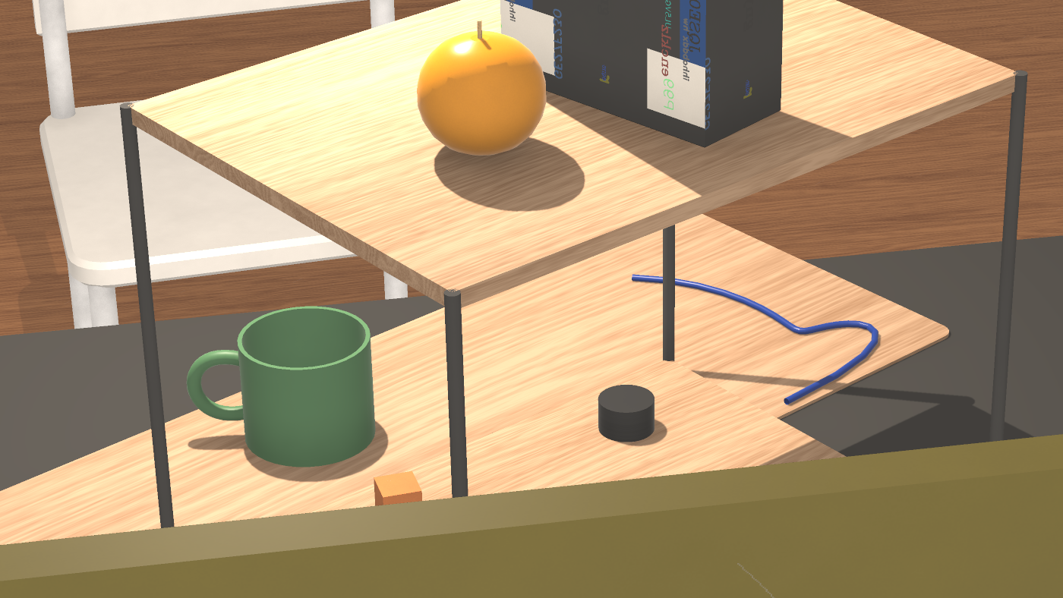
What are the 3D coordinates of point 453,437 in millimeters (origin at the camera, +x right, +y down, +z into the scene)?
(-40, 71, 1441)

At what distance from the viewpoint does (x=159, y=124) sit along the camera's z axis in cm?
159.6

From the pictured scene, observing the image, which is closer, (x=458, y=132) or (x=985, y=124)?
(x=458, y=132)

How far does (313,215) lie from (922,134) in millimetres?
2858

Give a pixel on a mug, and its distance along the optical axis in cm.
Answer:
(298, 398), 187.1 cm

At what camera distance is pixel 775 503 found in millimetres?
864

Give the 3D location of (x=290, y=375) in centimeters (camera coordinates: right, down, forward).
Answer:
(-16.0, 5.1, 186.3)

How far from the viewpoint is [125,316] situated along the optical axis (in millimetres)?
3787

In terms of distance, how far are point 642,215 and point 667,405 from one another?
0.475m

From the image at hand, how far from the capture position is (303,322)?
6.371ft

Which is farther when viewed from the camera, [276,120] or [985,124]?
[985,124]

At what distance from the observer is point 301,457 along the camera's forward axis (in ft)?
6.208

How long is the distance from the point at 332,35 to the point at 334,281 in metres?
0.885

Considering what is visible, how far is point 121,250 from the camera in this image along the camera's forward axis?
9.642 ft

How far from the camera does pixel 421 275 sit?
4.672ft

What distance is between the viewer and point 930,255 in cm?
215.9

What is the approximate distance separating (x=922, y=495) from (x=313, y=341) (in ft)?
3.647
